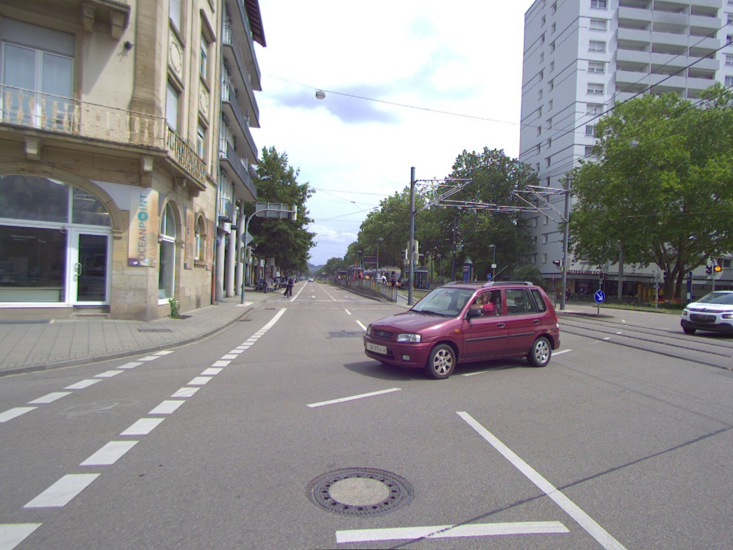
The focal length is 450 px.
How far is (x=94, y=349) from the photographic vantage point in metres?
8.44

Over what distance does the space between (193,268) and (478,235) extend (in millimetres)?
53936

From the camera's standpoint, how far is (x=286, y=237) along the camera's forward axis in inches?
1692

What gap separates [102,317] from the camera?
40.9 ft

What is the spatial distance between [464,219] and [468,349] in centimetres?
6507

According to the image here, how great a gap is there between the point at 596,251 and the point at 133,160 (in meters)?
51.8

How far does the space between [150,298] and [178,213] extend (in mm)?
3765

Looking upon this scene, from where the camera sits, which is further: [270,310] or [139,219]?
[270,310]

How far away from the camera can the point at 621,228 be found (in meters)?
45.0

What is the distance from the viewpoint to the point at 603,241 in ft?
173

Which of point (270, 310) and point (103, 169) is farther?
point (270, 310)

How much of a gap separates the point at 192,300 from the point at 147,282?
530 centimetres

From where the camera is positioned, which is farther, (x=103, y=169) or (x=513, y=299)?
(x=103, y=169)

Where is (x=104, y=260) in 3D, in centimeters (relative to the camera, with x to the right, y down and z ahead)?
(-749, -39, 1290)

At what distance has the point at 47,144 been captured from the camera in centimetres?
1195

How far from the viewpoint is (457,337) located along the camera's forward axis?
747 centimetres

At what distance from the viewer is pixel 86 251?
1269cm

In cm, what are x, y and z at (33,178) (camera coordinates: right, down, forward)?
(-883, -246, 1200)

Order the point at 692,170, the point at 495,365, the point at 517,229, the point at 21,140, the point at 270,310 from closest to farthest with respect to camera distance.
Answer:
1. the point at 495,365
2. the point at 21,140
3. the point at 270,310
4. the point at 692,170
5. the point at 517,229

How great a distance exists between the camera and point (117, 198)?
42.1ft

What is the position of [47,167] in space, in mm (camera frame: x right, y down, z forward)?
(-8424, -2730, 11937)

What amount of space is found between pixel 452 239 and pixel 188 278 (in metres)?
56.3

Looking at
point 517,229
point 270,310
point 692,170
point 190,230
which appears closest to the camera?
point 190,230
